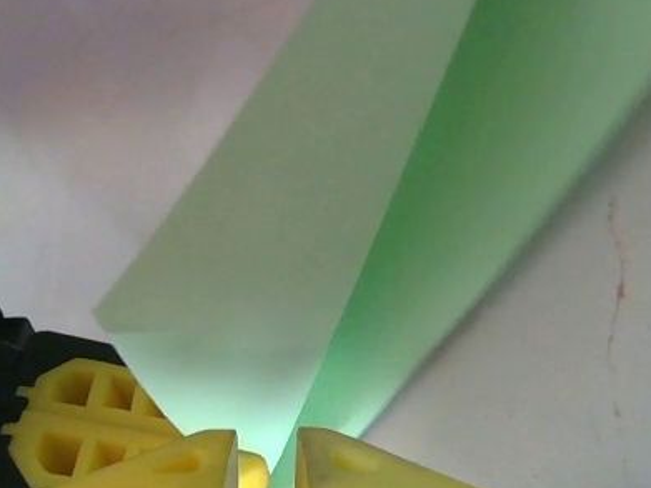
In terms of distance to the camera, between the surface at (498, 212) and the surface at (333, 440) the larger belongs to the surface at (498, 212).
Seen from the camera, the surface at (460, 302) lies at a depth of 0.154 metres.
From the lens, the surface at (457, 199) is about 0.153 metres away.
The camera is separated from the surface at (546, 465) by 0.141 metres.
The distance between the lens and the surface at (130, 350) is 0.132 metres.
